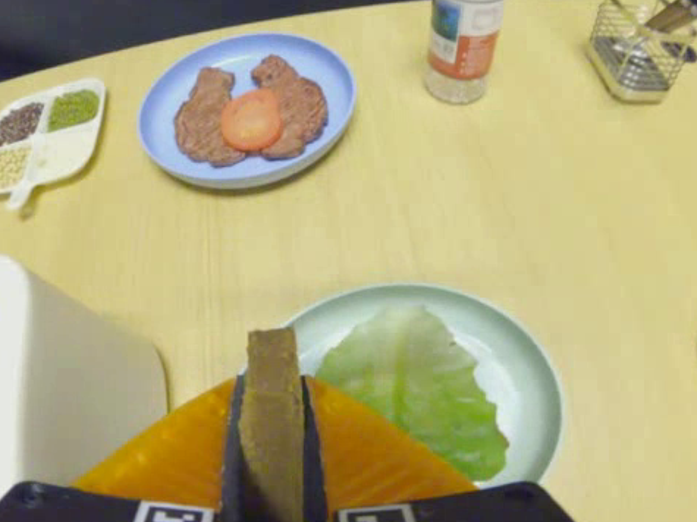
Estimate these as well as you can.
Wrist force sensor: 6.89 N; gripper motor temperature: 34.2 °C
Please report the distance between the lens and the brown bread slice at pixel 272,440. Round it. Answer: 11 centimetres
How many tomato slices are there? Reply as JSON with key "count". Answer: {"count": 1}
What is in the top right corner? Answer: A metal wire basket
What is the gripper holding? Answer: A brown, bread-like slice
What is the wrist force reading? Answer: The wrist force sensor reads 6.89 N.
